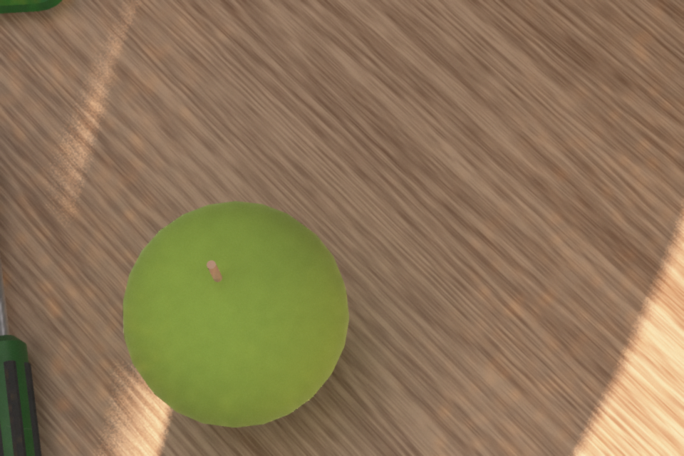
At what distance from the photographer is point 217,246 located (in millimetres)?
419

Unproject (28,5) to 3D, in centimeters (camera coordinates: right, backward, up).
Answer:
(-10.9, -52.0, 7.7)

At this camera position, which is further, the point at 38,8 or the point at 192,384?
the point at 38,8

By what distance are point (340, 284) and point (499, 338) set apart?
60mm

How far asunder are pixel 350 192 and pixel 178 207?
0.057m

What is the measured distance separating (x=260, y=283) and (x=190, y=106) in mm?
111

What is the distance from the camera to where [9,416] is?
45.5 centimetres

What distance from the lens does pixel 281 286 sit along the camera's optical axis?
0.415 m

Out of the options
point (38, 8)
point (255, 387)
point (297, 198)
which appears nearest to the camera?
point (255, 387)

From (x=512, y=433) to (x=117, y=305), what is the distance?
5.19 inches

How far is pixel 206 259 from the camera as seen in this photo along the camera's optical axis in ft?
1.367

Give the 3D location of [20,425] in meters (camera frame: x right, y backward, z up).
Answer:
(-0.097, -0.453, -0.060)

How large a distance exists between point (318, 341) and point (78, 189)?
0.393ft

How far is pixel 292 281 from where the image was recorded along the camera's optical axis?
1.368ft

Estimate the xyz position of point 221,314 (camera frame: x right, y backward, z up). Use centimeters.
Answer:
(-3.3, -41.1, -2.4)

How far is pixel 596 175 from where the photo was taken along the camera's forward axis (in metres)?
0.480

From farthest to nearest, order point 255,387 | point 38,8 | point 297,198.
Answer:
point 38,8 > point 297,198 > point 255,387

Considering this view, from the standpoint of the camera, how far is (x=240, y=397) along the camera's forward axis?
16.43 inches

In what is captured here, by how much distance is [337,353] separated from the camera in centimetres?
43.3

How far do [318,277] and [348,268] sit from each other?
0.054 meters

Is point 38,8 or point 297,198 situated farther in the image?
point 38,8

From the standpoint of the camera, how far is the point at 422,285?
472 millimetres
